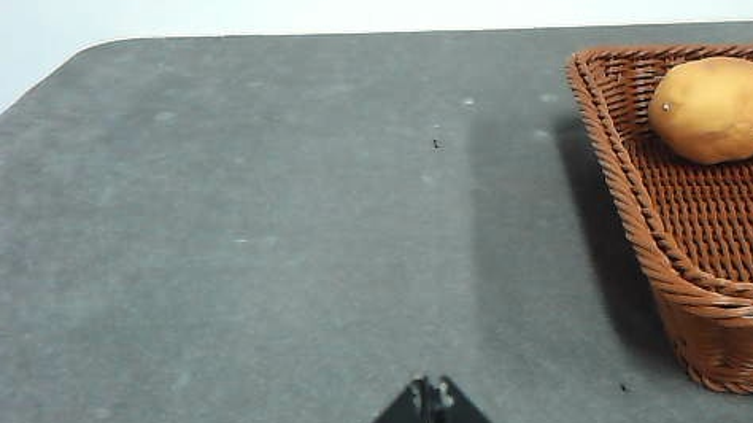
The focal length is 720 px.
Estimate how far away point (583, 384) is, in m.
0.304
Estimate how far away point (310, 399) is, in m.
0.298
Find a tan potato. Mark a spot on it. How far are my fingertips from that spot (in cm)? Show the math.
Where the fingertips would meet: pixel (430, 401), depth: about 13.3 cm
Tan potato: pixel (722, 107), depth: about 40.4 cm
Forward = object depth - fingertip depth = 40.4 - 13.3 = 27.1 cm
Right of the fingertips: about 16.2 cm
Down from the fingertips: about -11.0 cm
Total distance = sqrt(forward^2 + right^2 + down^2) = sqrt(27.1^2 + 16.2^2 + (-11.0)^2) = 33.4 cm
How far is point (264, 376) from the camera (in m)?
0.310
